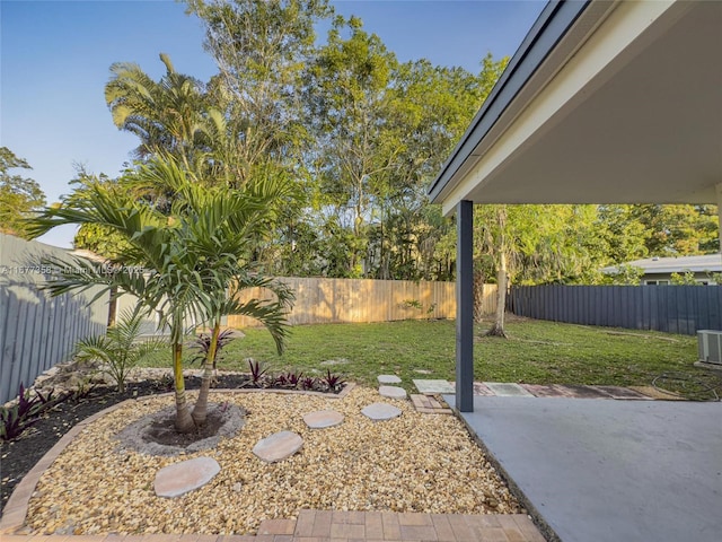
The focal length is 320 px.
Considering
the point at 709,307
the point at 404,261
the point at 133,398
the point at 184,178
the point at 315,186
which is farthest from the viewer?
the point at 404,261

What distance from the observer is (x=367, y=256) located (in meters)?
12.5

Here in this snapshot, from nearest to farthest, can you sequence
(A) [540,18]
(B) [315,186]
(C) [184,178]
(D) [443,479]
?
(A) [540,18] < (D) [443,479] < (C) [184,178] < (B) [315,186]

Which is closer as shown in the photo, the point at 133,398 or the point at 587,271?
the point at 133,398

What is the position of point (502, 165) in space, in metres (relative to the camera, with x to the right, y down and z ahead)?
(1.03, -0.76, 2.30)

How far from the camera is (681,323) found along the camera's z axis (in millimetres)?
8180

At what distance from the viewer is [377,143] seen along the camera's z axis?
38.8 ft

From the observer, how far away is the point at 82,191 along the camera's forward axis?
6.86ft

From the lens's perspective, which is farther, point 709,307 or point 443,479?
point 709,307

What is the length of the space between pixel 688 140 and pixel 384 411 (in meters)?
3.10

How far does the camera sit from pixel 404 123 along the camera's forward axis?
38.9 feet

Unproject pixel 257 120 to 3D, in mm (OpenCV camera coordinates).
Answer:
(-3413, -4979, 10508)

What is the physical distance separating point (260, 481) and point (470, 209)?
2.85 metres

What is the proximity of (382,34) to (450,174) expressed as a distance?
10.4m

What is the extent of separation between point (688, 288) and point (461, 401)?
8862 millimetres

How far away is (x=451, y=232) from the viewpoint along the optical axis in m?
9.60

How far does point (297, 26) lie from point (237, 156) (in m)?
4.82

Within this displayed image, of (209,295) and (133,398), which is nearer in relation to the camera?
(209,295)

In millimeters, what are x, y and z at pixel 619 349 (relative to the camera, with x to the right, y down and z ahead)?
(5174, 1567, 6352)

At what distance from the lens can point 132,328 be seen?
3227 millimetres

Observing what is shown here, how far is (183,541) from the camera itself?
1.49m

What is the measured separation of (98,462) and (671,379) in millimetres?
6357

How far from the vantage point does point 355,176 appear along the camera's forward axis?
475 inches
